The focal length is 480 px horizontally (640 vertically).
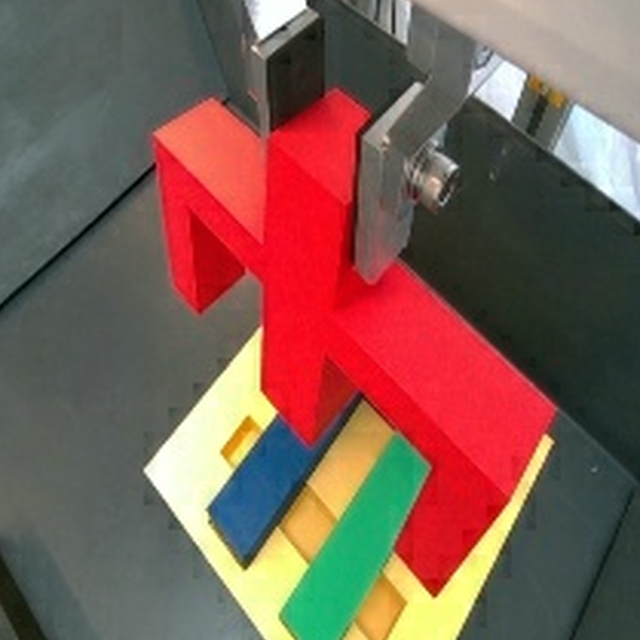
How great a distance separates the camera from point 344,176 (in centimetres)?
13.3

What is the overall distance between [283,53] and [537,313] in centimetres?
36.9

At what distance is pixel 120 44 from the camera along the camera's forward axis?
51.7cm

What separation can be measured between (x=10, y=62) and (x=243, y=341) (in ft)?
1.03

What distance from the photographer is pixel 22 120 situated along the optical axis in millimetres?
471

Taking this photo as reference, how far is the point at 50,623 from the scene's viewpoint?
14.67 inches

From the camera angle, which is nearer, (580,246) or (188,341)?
(580,246)

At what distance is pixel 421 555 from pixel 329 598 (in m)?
0.15

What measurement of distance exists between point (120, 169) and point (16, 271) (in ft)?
0.44

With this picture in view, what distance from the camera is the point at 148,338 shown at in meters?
0.47

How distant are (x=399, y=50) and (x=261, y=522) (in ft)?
1.03

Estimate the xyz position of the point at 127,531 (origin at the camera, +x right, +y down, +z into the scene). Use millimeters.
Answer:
(-163, 134, 400)

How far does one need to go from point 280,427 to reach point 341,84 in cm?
26.8

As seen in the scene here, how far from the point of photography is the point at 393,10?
20.51 inches

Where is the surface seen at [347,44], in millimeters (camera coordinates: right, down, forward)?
(26, -195, 447)

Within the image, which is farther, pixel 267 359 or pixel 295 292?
pixel 267 359

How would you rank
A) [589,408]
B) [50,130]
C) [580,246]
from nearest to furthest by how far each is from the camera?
[580,246], [589,408], [50,130]

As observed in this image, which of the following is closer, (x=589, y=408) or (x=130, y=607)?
(x=130, y=607)

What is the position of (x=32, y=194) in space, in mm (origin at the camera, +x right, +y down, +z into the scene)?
(-296, -97, 478)

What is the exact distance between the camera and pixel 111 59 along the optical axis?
20.16 inches

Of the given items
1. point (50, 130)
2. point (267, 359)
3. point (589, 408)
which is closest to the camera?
point (267, 359)

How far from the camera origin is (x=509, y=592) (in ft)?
1.29

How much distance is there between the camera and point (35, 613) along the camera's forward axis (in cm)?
37.5
